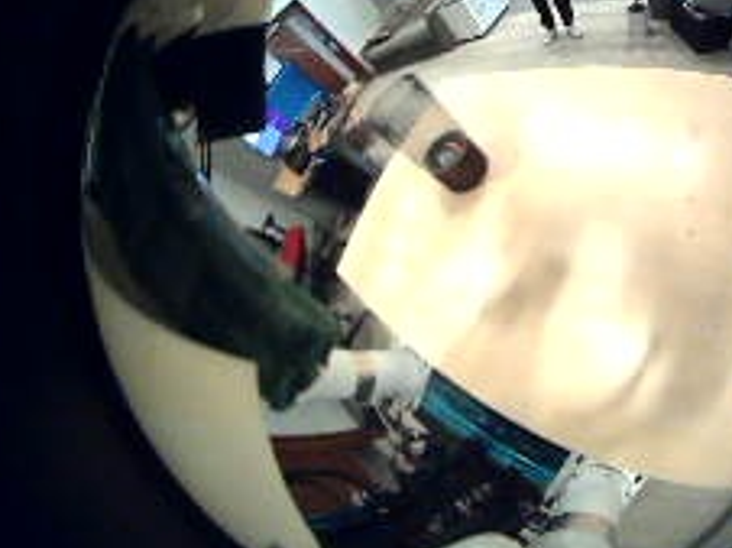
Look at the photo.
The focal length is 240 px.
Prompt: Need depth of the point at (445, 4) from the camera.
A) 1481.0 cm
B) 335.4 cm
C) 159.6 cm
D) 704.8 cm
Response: C)

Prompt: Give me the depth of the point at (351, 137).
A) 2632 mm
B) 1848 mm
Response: A)

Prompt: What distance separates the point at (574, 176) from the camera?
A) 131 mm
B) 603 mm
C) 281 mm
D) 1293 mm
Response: C)

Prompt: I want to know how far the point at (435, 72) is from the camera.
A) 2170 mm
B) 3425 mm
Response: A)

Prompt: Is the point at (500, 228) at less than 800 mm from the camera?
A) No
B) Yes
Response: B)

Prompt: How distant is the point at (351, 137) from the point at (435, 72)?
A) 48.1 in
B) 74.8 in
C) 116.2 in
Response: A)

